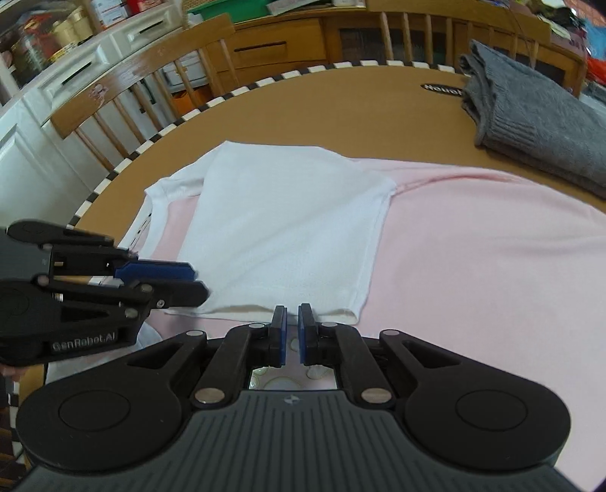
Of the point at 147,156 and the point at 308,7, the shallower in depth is the point at 147,156.
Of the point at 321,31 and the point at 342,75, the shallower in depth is the point at 342,75.
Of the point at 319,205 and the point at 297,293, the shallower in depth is the point at 297,293.
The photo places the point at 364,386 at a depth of 6.0 centimeters.
